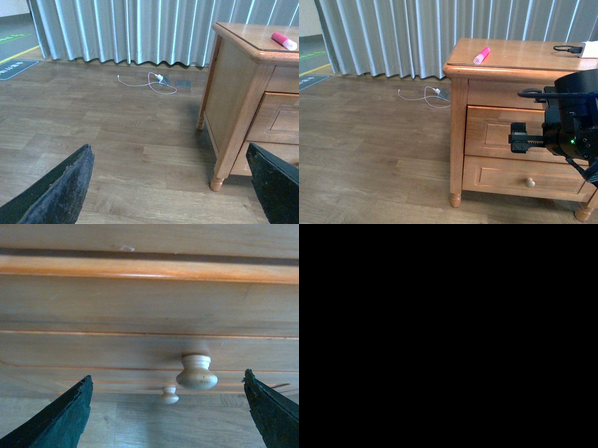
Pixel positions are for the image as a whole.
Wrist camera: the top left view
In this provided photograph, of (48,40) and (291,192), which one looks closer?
(291,192)

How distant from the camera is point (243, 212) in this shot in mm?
615

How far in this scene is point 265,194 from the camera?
0.084m

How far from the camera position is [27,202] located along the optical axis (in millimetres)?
62

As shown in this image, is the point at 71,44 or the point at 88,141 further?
the point at 71,44

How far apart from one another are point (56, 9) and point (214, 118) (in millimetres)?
1543

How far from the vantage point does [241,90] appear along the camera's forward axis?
47.3 cm

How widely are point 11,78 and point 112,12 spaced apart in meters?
0.949

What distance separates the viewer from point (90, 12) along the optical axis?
151.9 cm

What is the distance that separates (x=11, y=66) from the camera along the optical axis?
1629mm

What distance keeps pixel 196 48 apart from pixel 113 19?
75.8 cm

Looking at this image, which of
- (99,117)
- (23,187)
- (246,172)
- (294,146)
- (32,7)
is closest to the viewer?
(294,146)

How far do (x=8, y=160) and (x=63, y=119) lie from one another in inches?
12.48

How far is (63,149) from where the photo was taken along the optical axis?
0.845m

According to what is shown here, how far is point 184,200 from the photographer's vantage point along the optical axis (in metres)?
0.651

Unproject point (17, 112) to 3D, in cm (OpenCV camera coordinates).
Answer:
(-75.9, -1.5, 106.4)

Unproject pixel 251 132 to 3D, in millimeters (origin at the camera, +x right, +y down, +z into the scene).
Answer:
(276, 49, 502)

